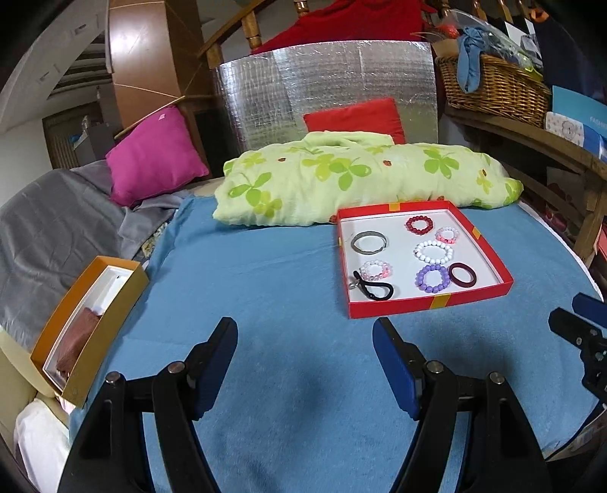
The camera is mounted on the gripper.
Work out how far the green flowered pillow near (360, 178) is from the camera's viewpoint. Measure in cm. 45.3 centimeters.
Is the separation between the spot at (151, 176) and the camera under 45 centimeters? No.
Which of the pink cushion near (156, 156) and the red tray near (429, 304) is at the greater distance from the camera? The pink cushion.
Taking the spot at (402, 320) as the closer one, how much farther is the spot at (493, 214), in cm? 14.8 centimeters.
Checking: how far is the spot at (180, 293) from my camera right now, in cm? 40.9 centimeters.
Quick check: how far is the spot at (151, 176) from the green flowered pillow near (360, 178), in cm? 67.6 centimeters.
